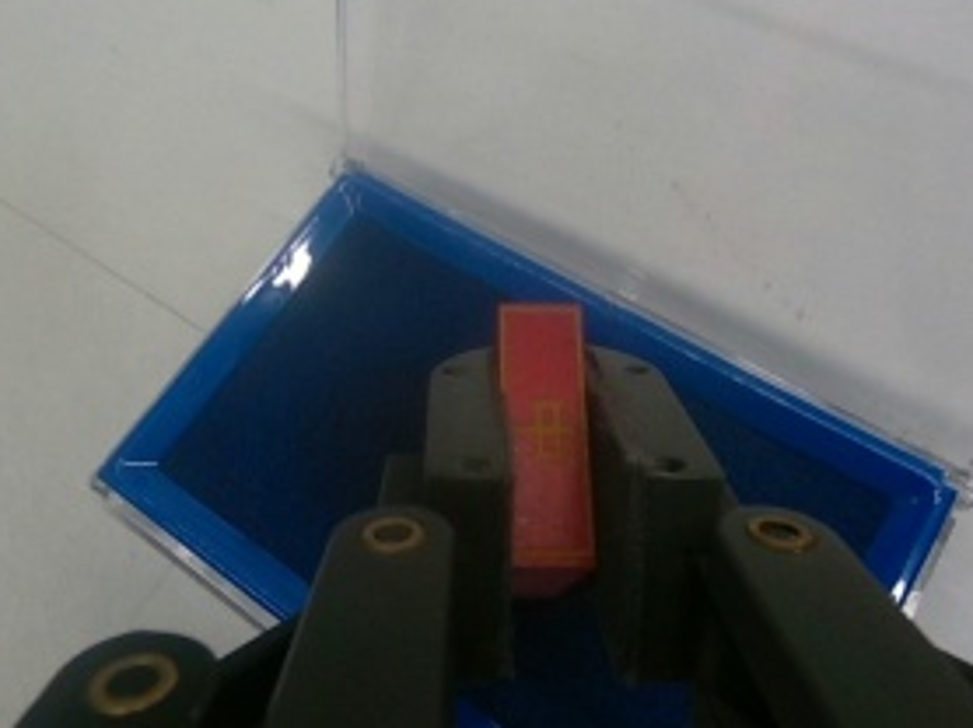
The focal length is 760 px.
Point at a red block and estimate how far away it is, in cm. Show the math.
Pixel: (540, 344)
Edges: (538, 304), (553, 594)
Size in pixels = √((553 - 538)² + (594 - 304)²) = 290 px
True size ≈ 3.8 cm
Depth = focal length · true size / size in pixels = 760 · 3.8 / 290 = 10.0 cm
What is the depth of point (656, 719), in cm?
12.1
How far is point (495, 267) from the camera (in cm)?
15.2
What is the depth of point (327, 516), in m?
0.139
